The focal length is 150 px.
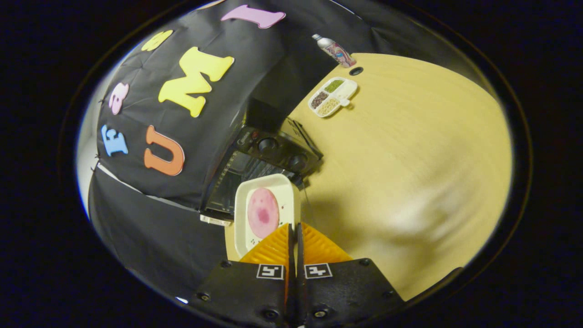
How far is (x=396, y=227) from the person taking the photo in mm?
158

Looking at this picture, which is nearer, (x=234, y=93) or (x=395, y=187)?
(x=395, y=187)

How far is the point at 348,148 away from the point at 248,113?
0.217 m

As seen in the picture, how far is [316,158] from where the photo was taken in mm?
315

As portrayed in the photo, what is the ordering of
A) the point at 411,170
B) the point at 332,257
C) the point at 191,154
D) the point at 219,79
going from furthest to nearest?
the point at 191,154, the point at 219,79, the point at 411,170, the point at 332,257

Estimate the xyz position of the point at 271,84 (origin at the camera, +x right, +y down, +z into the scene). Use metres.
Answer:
(-0.091, -0.405, 0.522)

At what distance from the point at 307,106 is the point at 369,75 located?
25.6 cm

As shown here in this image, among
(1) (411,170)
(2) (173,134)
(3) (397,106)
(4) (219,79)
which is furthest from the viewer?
(2) (173,134)

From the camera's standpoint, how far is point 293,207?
0.148 metres

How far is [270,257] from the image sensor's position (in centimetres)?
8.3

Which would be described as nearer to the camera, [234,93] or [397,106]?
[397,106]

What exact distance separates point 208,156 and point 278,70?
607 millimetres

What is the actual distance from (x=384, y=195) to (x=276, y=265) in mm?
204

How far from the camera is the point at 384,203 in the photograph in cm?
19.1

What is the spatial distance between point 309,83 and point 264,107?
35.7 cm

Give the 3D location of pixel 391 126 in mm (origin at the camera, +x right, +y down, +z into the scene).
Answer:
(188, -88, 217)

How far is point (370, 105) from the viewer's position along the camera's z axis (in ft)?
0.881

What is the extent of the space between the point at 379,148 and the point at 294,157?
168 millimetres

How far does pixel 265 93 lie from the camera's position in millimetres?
553

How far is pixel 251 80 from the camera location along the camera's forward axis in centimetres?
49.2

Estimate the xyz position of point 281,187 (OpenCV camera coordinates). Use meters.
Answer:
(-0.014, 0.030, 0.190)

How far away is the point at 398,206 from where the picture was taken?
16.9 centimetres
